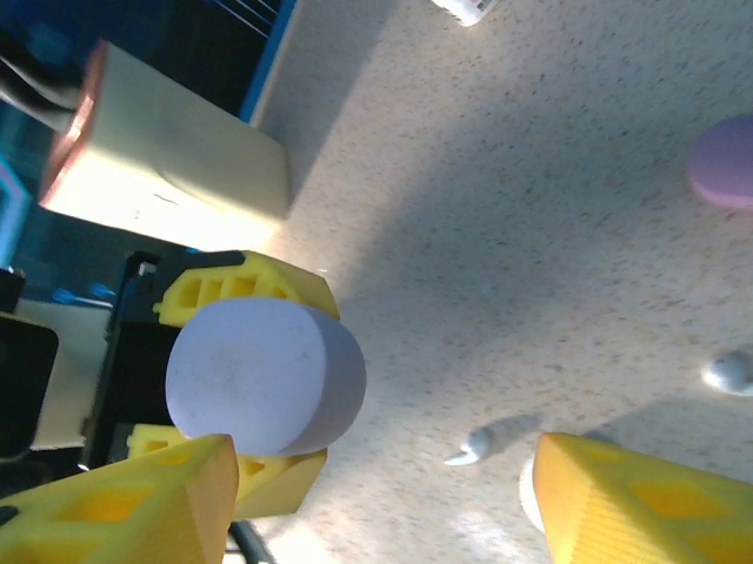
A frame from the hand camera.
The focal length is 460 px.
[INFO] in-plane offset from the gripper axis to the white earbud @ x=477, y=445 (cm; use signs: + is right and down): [+5.8, +13.7]
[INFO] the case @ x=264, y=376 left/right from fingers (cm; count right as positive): -3.0
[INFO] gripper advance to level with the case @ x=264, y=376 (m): 0.025
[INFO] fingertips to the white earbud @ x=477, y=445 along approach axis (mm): 138
